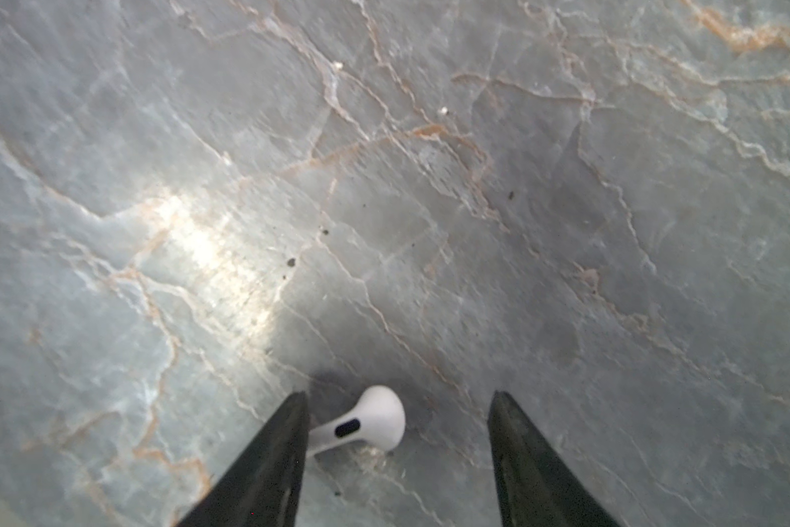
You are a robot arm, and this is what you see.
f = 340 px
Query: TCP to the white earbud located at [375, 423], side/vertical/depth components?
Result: Should be 0.005 m to the left, 0.000 m down and 0.003 m back.
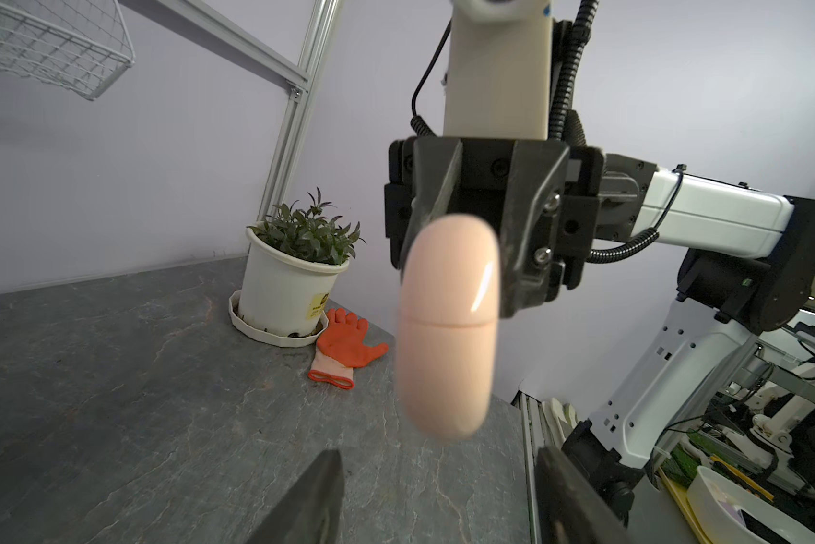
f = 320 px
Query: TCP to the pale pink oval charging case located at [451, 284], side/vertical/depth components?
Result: Should be 0.004 m to the right, 0.061 m up and 0.009 m back.
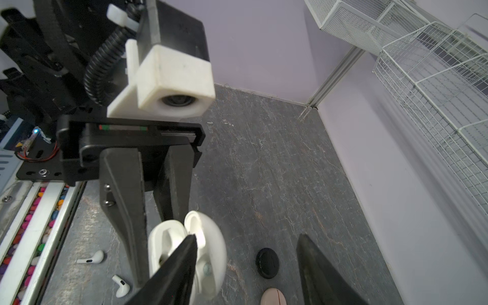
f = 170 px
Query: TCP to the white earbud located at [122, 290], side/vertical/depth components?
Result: Should be 0.183 m to the left, 0.206 m down and 0.078 m forward.
